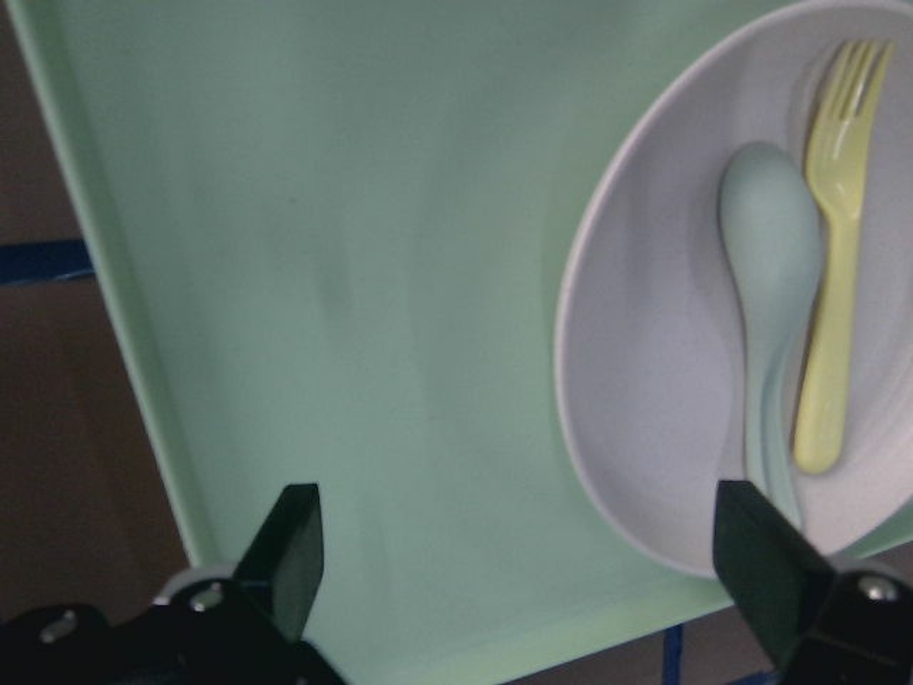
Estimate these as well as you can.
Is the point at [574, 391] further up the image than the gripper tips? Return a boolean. True.
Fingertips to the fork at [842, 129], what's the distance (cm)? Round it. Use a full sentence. The fork at [842, 129] sits 17 cm from the gripper's fingertips.
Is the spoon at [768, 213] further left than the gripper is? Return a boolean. false
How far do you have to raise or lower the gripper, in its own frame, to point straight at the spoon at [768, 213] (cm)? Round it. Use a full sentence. The up/down move of the end effector in its own frame that lines it up with the spoon at [768, 213] is 7 cm up.
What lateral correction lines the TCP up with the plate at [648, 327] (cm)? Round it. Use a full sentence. Measured sideways from the fingers, the position of the plate at [648, 327] is 5 cm to the right.
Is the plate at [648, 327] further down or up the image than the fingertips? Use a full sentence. The plate at [648, 327] is further up in the image.
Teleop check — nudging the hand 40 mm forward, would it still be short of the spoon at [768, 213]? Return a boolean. true
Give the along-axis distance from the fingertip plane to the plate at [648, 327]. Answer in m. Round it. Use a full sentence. To be level with the plate at [648, 327], the gripper must still advance 0.07 m.
